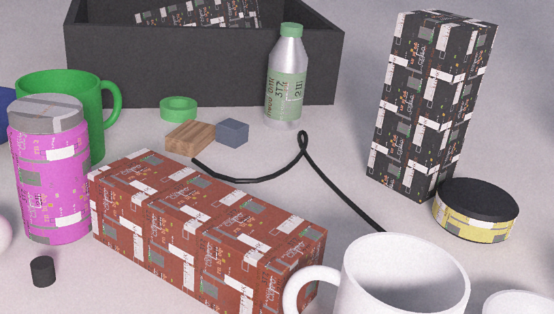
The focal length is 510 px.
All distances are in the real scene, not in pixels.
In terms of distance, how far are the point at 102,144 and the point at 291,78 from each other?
25.9 centimetres

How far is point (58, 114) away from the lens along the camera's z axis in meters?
0.41

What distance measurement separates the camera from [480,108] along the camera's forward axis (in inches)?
34.55

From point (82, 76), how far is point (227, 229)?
12.79 inches

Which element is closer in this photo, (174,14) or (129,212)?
(129,212)

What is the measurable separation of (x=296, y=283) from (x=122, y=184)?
0.18 metres

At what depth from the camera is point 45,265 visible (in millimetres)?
411

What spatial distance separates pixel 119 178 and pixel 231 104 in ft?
1.18

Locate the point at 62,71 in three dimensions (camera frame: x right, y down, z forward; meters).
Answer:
(-0.254, -0.101, 0.600)

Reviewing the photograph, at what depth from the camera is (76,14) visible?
0.72 m

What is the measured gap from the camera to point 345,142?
708mm

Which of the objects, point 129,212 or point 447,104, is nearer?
point 129,212

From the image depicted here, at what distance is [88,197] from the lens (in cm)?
46.0

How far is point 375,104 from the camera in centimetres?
85.0

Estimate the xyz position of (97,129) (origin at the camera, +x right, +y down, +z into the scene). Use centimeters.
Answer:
(-20.6, -3.1, 58.0)

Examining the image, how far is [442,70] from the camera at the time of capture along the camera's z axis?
518 mm

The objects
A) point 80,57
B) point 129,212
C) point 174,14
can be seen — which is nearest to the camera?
point 129,212

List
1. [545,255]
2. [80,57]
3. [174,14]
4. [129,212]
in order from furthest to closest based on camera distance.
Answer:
1. [174,14]
2. [80,57]
3. [545,255]
4. [129,212]

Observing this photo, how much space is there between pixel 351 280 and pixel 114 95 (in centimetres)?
43.1

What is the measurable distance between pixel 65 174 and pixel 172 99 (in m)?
0.33

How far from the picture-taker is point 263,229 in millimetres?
394

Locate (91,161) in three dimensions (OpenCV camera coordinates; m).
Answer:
(-0.214, 0.005, 0.586)

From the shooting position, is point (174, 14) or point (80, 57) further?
point (174, 14)
